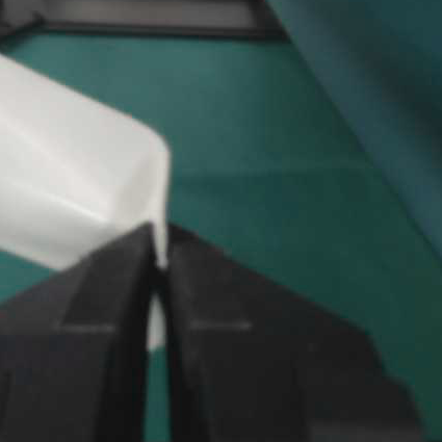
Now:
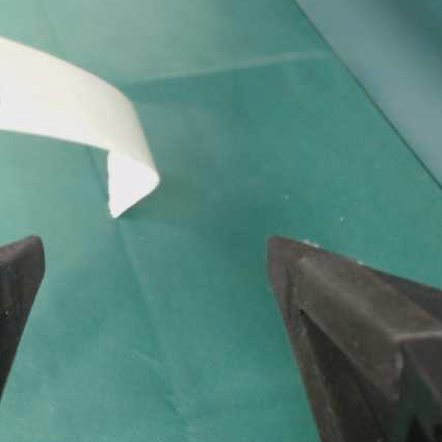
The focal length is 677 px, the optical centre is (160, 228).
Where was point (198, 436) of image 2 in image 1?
out of view
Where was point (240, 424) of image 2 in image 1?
out of view
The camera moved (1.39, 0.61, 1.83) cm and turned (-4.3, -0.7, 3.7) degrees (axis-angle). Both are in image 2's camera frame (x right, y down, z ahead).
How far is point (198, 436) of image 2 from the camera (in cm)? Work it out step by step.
Match in image 1: out of view, so can't triangulate
Depth by eye ≈ 30.1 cm
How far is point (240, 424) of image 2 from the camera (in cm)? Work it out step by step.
Match in image 1: out of view, so can't triangulate
Depth by eye ≈ 30.6 cm
